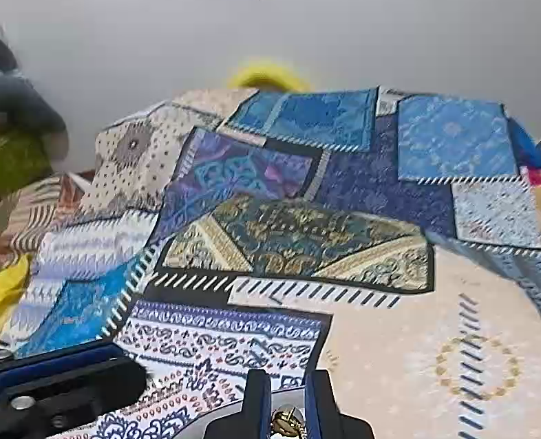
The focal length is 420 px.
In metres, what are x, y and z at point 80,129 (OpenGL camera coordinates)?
(-0.818, 0.414, -1.701)

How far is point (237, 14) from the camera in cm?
134.7

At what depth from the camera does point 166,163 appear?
25.14 inches

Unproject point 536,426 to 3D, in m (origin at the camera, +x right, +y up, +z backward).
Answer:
(0.147, -0.108, -0.179)

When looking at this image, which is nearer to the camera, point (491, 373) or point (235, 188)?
point (491, 373)

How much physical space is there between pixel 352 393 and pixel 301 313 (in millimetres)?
86

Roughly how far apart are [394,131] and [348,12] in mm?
776

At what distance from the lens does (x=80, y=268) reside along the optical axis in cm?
57.7

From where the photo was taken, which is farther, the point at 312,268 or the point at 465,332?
the point at 312,268

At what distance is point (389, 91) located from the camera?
80.3 centimetres

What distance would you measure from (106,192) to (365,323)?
52.6 cm

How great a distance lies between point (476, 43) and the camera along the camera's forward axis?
4.021 feet

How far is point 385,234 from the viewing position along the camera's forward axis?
38.4 cm

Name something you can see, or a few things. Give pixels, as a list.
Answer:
- gold ring [288, 424]

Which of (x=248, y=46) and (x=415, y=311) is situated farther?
(x=248, y=46)

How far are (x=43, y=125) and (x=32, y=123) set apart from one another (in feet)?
0.189

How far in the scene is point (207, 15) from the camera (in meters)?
1.363

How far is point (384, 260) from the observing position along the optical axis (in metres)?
0.344
